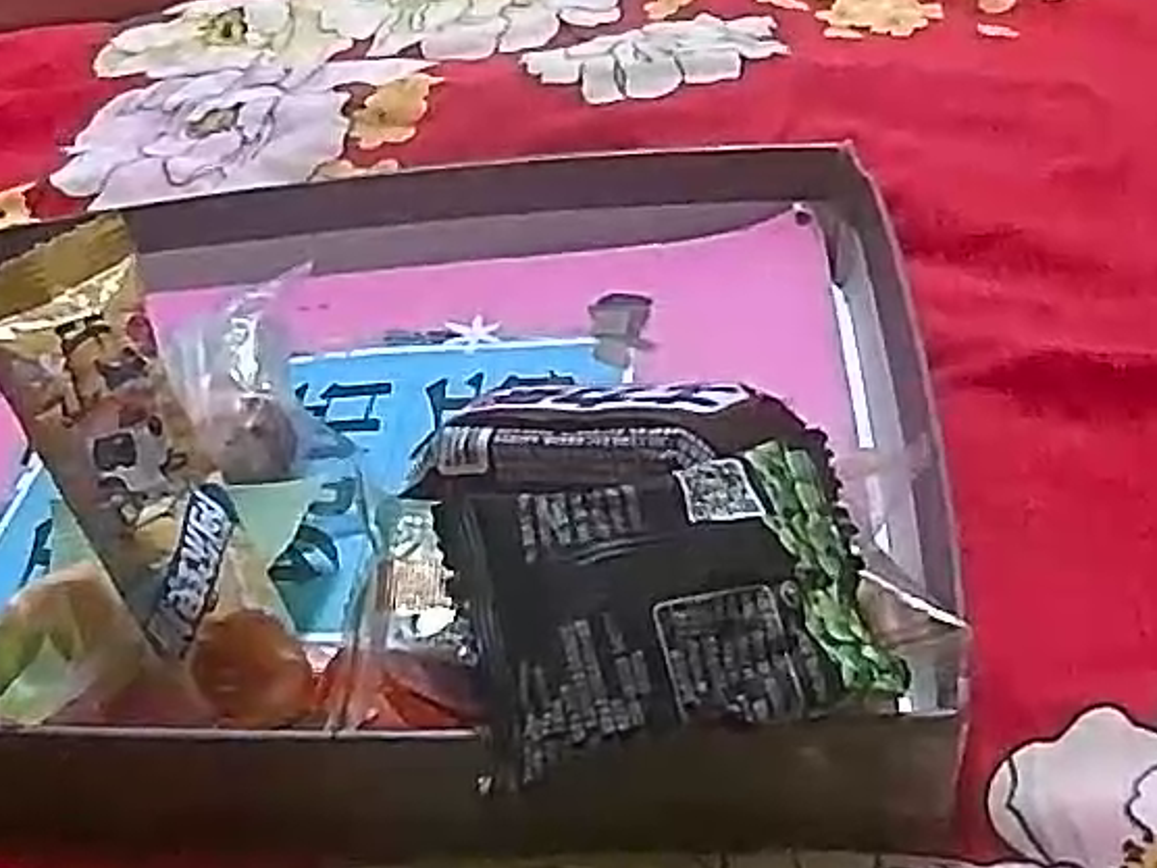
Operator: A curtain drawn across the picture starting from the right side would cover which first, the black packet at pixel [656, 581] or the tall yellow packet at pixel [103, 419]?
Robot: the black packet
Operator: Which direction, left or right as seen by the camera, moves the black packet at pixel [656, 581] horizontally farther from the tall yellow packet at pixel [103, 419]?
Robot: right
